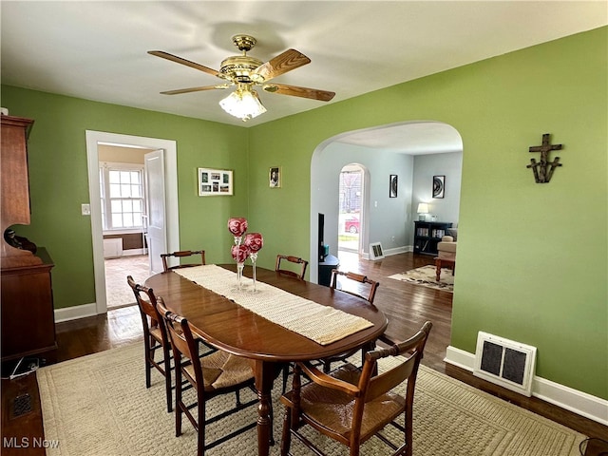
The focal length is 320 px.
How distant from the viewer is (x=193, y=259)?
14.3ft

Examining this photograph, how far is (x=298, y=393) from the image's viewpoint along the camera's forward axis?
148 cm

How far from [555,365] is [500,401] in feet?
1.47

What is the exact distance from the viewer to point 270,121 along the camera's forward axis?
4379 millimetres

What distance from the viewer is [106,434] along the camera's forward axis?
1.86m

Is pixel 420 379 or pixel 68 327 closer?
pixel 420 379

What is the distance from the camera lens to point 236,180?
474cm

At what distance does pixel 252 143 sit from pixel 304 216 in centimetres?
153

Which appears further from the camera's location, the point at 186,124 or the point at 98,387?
the point at 186,124

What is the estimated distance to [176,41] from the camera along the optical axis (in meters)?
2.11

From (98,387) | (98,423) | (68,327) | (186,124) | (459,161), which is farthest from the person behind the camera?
(459,161)

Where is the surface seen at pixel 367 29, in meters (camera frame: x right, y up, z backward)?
(0.38, 1.21, -1.96)

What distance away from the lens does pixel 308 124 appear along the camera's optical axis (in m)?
3.84

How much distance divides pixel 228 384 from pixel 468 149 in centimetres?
236

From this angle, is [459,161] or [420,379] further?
[459,161]

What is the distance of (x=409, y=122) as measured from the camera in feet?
9.55

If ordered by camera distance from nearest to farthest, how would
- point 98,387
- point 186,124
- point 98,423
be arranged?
1. point 98,423
2. point 98,387
3. point 186,124

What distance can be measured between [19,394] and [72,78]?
2542mm

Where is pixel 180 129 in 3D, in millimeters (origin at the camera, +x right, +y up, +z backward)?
(-1602, 1270, -4148)

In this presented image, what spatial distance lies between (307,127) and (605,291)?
3059 mm

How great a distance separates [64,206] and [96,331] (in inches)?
53.4

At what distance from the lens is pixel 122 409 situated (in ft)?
6.77

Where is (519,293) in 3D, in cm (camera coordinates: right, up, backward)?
(156, -47, -232)
